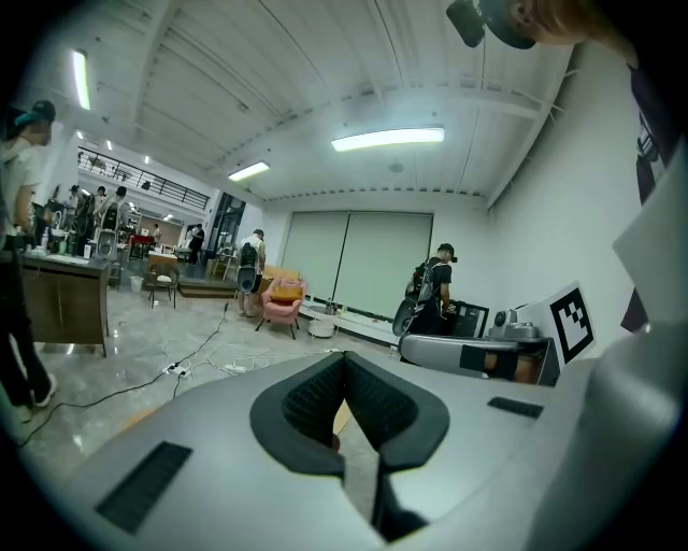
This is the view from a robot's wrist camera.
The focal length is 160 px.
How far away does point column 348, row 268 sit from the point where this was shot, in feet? Approximately 12.1 ft.
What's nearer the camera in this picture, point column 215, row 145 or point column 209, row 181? Point column 215, row 145.
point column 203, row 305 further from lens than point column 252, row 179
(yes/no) No.
